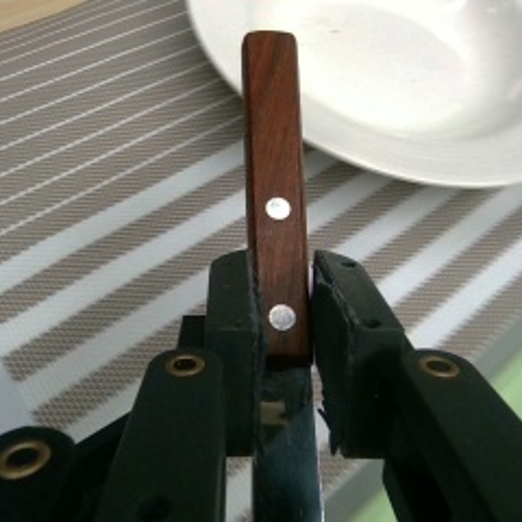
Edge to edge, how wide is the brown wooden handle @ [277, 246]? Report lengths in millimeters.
12 mm
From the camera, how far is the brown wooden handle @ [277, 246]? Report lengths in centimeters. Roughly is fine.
10 cm
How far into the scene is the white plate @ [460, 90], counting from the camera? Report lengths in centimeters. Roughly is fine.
25 cm
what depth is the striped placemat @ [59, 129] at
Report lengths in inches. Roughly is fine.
8 in
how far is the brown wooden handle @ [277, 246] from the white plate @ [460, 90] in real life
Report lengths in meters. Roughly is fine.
0.20 m
